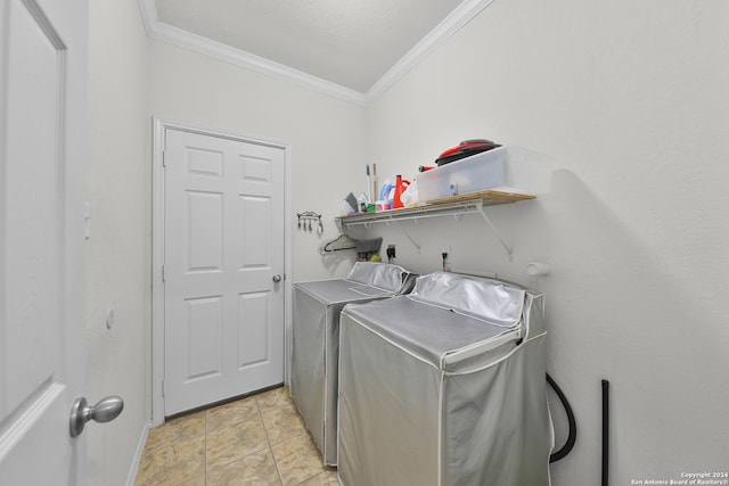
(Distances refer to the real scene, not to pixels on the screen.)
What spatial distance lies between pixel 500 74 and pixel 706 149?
3.19 ft

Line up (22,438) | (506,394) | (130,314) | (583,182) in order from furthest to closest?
(130,314), (583,182), (506,394), (22,438)

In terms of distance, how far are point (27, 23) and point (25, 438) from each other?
0.62 metres

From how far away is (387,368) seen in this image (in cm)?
107

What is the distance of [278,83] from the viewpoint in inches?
92.0

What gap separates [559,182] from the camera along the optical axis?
1.27m

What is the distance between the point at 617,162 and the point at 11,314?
175cm

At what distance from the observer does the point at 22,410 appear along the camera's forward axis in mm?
386

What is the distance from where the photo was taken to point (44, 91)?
0.46 m

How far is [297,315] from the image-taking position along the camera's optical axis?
6.68ft

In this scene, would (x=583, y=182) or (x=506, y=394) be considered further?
(x=583, y=182)

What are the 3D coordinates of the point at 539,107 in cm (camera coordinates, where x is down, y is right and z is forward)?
(-69, 89, 134)

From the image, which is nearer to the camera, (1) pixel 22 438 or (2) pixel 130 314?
(1) pixel 22 438

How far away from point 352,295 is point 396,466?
952 mm

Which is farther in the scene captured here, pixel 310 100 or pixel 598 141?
pixel 310 100

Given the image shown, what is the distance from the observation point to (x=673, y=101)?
37.8 inches

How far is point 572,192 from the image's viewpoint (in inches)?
48.3

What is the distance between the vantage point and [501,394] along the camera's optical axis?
3.18 feet

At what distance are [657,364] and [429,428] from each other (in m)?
0.91

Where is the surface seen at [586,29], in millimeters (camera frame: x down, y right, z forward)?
(-948, 981, 1176)

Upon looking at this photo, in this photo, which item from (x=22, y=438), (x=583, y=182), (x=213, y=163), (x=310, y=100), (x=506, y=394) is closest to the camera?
(x=22, y=438)

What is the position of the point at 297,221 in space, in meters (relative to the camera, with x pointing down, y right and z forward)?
(-0.20, -0.61, 2.43)

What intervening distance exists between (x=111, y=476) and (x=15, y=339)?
4.23 ft
